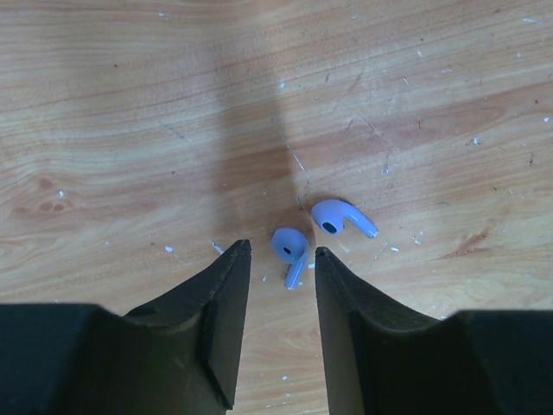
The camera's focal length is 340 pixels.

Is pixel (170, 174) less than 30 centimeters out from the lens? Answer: Yes
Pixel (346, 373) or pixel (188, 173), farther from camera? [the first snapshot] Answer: pixel (188, 173)
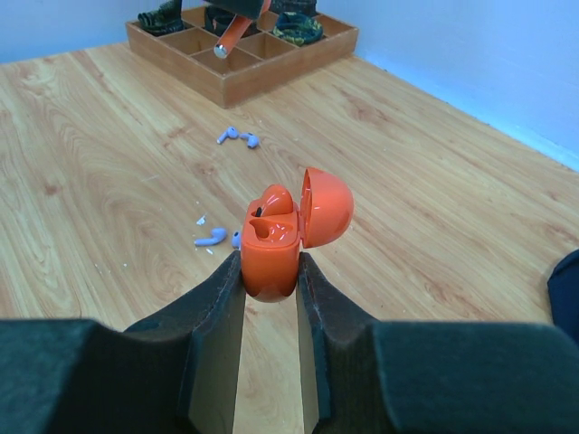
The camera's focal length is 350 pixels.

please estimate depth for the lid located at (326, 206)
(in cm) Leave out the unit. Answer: 11.3
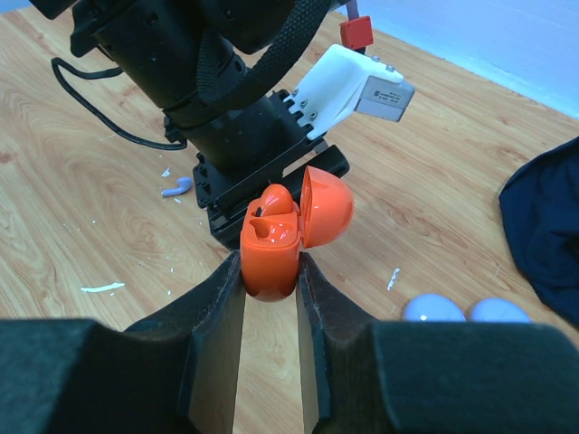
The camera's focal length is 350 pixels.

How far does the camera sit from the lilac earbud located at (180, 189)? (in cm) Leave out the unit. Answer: 35.4
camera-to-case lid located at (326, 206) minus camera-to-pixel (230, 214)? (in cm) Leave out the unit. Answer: -11.6
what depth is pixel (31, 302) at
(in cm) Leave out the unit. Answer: 27.8
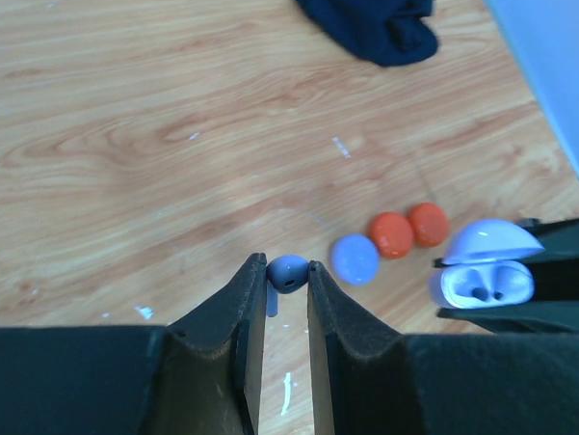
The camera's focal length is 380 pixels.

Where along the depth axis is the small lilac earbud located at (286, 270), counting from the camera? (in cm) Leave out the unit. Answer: 13.8
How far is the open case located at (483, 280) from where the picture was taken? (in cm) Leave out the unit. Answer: 17.8
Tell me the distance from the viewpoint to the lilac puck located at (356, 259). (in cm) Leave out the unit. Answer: 35.6
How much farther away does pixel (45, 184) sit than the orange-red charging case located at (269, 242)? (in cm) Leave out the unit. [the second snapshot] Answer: 27.7
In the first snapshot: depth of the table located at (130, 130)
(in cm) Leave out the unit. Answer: 13.5
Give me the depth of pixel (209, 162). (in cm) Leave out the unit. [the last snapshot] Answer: 34.4
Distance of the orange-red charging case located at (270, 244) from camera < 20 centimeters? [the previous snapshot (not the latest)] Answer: Yes
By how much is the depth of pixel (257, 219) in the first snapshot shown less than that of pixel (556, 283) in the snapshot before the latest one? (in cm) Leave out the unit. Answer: 15.0
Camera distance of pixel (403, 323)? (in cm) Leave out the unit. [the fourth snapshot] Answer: 38.3
